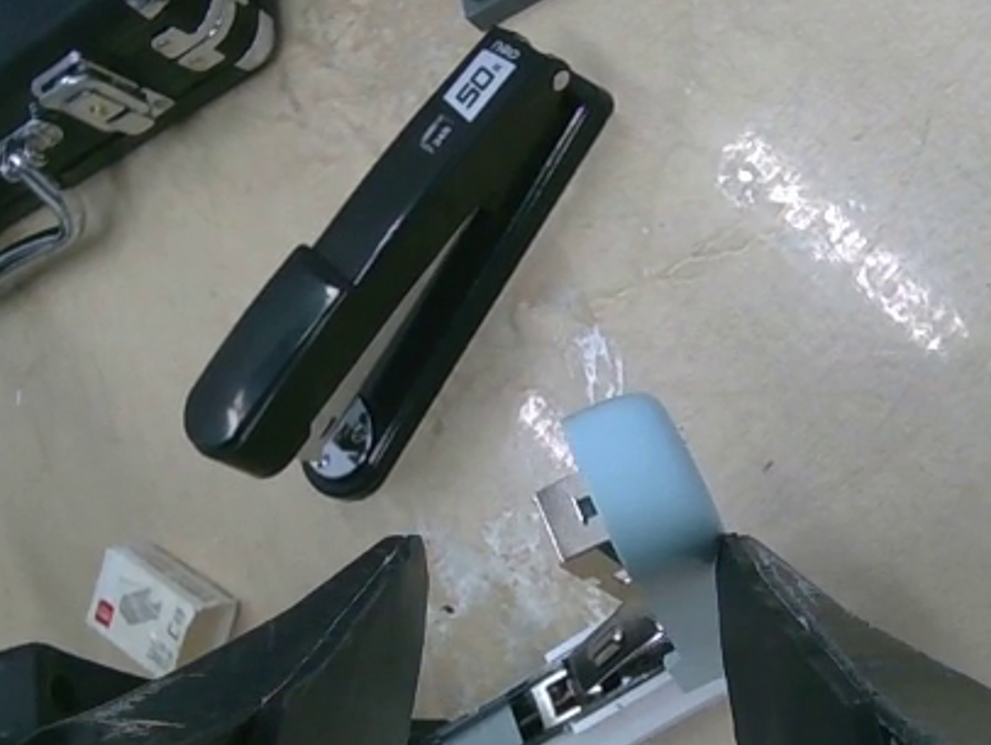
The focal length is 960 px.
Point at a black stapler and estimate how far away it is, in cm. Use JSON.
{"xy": [330, 370], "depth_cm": 26.6}
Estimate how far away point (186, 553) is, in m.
0.35
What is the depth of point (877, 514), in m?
0.23
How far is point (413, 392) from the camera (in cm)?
29.6
